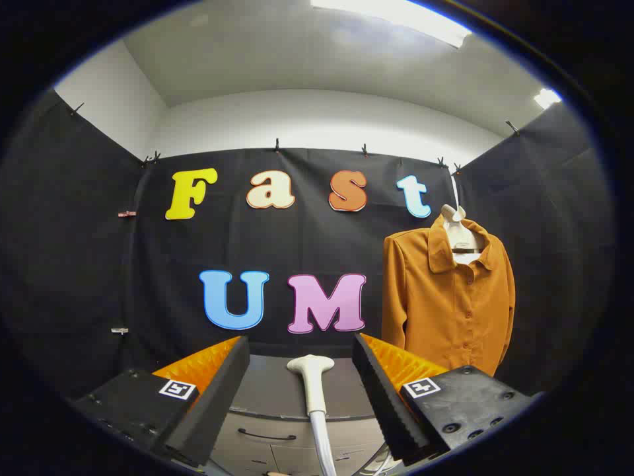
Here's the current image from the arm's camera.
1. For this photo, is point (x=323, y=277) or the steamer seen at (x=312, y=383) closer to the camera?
the steamer seen at (x=312, y=383)
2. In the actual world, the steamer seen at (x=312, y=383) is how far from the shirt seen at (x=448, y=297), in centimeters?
39.6 centimeters
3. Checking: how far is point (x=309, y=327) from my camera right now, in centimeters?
93.2 centimeters
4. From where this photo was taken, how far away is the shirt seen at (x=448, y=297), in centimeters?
45.3 centimeters
